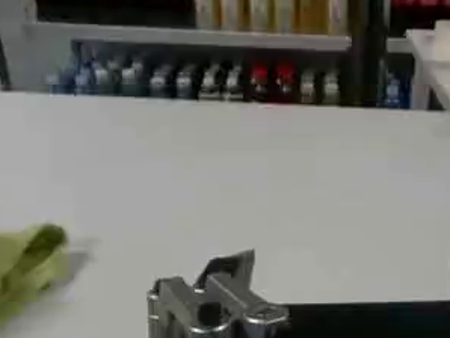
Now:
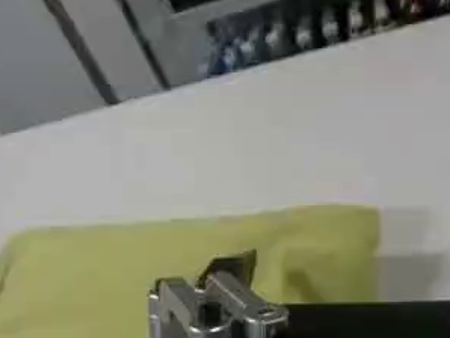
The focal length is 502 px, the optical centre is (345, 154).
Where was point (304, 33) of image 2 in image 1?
[159, 78]
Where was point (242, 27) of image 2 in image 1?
[104, 55]
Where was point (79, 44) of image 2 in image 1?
out of view
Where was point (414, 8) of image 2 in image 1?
[260, 87]
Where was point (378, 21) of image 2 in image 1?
[227, 89]
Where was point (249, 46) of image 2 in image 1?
[106, 73]
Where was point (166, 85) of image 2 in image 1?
[8, 83]
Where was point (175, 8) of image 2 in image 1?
[40, 17]
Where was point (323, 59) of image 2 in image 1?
[127, 105]
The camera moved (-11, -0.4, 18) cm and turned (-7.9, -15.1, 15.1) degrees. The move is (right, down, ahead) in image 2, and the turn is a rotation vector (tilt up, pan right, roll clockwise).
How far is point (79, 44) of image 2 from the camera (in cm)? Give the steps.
In image 1: out of view, so can't triangulate
Estimated depth ≈ 200.4 cm
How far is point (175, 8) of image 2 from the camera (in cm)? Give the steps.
In image 1: (40, 17)
Lens distortion: small
Corrected for the turn = (40, 17) rotated by (7.9, 15.1, -15.1) degrees = (161, 24)
Shift in y = 24 - 8 = 16 px
Pixels from centre = 24 - 154 = -130 px
Depth = (focal length · move down - pixels from centre · move ahead) / shift = (502 · (-0.4) - (-130) · 18) / 16 = (-200.8 - (-2340)) / 16 = 2139.2 / 16 = 133.7 cm
